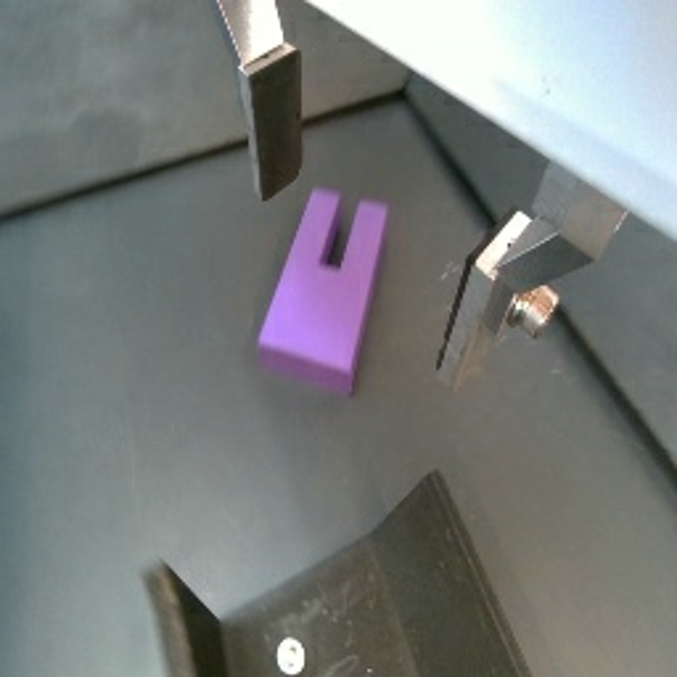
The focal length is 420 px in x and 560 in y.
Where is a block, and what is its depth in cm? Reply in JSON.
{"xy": [313, 329], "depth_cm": 22.5}
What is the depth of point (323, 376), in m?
0.223
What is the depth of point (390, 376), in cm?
23.5
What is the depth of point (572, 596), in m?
0.182
